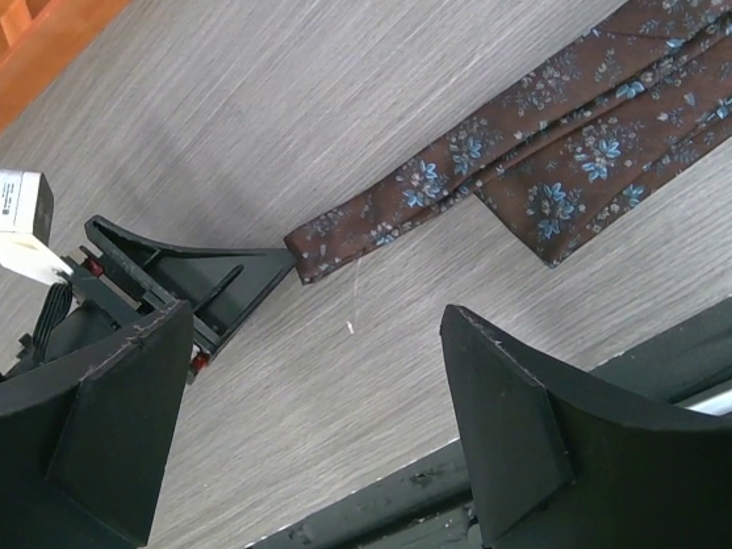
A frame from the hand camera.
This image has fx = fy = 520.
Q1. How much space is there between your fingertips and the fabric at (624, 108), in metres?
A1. 0.209 m

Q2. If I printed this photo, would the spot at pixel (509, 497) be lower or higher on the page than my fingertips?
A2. lower

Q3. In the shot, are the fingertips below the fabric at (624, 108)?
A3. yes

